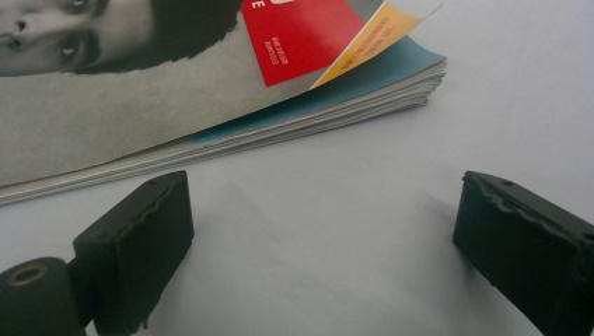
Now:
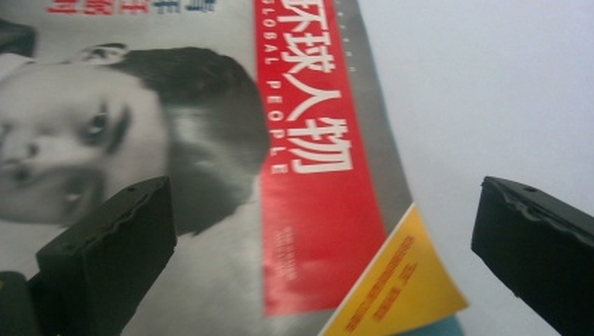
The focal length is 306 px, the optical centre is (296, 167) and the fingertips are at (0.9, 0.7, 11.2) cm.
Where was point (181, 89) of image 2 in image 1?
out of view
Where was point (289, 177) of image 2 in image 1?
[267, 7]
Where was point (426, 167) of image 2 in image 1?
out of view
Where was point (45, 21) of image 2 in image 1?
out of view
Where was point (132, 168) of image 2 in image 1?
[120, 23]
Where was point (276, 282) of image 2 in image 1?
[271, 67]
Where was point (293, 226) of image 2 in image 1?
[278, 36]
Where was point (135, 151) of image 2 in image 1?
[120, 11]
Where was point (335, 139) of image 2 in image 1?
out of view
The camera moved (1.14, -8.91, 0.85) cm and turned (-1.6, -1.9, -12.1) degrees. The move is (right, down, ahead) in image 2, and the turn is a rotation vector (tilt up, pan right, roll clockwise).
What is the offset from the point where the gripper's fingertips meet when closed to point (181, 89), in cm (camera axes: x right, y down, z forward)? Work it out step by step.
Same point in image 1: out of view, so can't triangulate
Depth by eye ≈ 15.8 cm
Right of the camera = (x − centre x) × depth / focal length = (181 − 296) × 15.8 / 306 = -5.9 cm
Down from the camera = (y − centre y) × depth / focal length = (89 − 167) × 15.8 / 306 = -4.0 cm
Offset = (right, down, depth) − fingertips = (-5.9, -4.0, 15.8) − (0.9, 0.7, 11.2) = (-6.8, -4.7, 4.6) cm
Is that point where the fingertips would close? no
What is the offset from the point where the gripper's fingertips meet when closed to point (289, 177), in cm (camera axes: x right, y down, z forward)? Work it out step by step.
Same point in image 1: (267, 7)
Lens distortion: small
Without the rotation = (267, 7) rotated by (1.6, 1.9, 12.1) degrees = (312, -5)
Shift in y = -5 − 177 = -182 px
Pixels from centre = -5 − 167 = -172 px
Depth = (focal length × move down − pixels from centre × move ahead) / shift = (306 × (-8.91) − (-172) × 0.85) / (-182) = (-2726.46 − (-146.2)) / (-182) = -2580.26 / (-182) = 14.2 cm
Right of the camera = (x − centre x) × depth / focal length = (289 − 296) × 14.2 / 306 = -0.3 cm
Down from the camera = (y − centre y) × depth / focal length = (177 − 167) × 14.2 / 306 = 0.5 cm
Offset = (right, down, depth) − fingertips = (-0.3, 0.5, 14.2) − (0.9, 0.7, 11.2) = (-1.2, -0.2, 3.0) cm
Is that point where the fingertips would close? no
